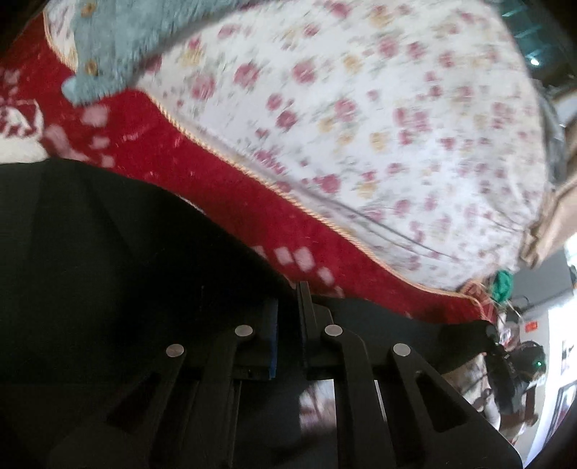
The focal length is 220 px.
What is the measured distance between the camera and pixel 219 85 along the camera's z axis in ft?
0.611

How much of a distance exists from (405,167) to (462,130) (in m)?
0.148

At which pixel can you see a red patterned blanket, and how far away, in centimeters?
(224, 188), 21.3 centimeters

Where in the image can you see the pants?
(108,260)

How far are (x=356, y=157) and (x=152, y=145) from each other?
22.5 cm

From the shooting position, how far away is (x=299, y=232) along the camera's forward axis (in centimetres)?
25.0

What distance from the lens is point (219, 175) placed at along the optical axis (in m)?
0.217

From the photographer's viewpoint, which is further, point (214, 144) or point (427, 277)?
point (427, 277)

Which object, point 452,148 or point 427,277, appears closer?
point 452,148

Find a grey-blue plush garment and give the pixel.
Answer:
(119, 40)

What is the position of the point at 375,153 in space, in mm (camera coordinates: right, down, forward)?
(110, -101, 243)

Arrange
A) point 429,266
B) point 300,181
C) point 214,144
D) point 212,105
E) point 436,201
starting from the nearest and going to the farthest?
point 212,105 < point 214,144 < point 300,181 < point 436,201 < point 429,266

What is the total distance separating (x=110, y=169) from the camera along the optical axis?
0.138 meters

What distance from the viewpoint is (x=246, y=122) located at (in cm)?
21.3

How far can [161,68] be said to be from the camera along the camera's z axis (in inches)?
6.38

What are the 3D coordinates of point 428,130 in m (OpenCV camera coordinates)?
(0.203, -0.150, 0.242)

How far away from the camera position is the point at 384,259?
0.350 meters

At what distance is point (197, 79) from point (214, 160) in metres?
0.096

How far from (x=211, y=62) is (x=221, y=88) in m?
0.033

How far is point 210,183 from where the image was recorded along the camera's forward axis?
204 millimetres
